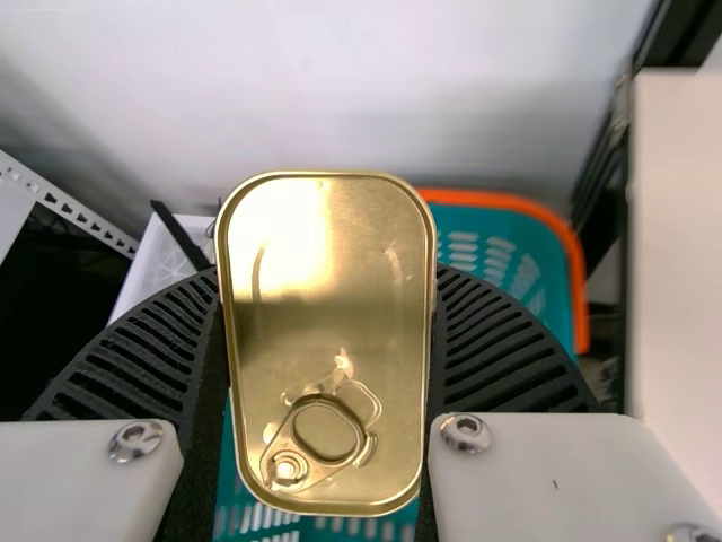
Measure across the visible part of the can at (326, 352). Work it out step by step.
Actual span ~ 9.0 cm
Edges: (326, 173), (326, 514)
Apparent span = 514 - 173 = 341 px
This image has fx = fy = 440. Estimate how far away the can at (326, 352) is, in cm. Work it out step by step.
Depth = focal length * actual span / apparent span = 440 * 9.0 / 341 = 11.6 cm
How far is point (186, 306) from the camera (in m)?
0.11
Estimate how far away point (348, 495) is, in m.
0.12
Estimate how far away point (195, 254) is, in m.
0.60
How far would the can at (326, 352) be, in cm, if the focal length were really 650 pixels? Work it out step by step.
Depth = focal length * actual span / apparent span = 650 * 9.0 / 341 = 17.2 cm
